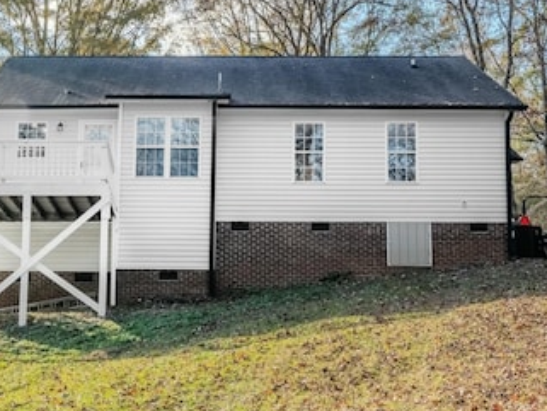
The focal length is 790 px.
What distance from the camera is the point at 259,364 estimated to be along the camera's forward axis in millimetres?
10554

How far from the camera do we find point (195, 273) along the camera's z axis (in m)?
16.7

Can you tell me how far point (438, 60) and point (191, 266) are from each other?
27.5 feet

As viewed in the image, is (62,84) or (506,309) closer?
(506,309)

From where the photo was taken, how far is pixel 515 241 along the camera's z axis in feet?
60.2

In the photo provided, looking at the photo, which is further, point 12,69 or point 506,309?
point 12,69

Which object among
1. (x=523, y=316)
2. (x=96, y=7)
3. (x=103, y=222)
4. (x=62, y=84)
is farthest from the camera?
(x=96, y=7)

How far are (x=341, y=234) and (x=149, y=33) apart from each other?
12581mm

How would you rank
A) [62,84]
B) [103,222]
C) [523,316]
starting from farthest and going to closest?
1. [62,84]
2. [103,222]
3. [523,316]

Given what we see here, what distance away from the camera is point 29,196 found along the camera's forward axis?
14365 mm

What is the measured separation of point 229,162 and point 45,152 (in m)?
3.93

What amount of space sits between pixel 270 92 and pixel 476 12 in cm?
1163

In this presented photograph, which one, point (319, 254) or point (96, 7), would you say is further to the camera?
point (96, 7)

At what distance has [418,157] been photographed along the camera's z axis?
57.4 feet

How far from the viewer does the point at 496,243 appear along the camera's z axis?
57.1 ft

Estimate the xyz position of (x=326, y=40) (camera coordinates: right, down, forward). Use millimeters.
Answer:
(1847, -5832, 27807)

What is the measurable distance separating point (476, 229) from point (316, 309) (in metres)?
5.20

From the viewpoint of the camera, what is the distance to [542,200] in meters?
27.1

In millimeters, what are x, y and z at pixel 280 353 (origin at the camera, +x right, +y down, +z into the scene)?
(86, 2050, 10993)

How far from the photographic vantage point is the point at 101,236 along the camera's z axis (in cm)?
1559

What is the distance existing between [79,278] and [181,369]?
708cm

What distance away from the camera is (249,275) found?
55.8 feet

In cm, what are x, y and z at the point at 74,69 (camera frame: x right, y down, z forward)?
(-494, -338, 1915)
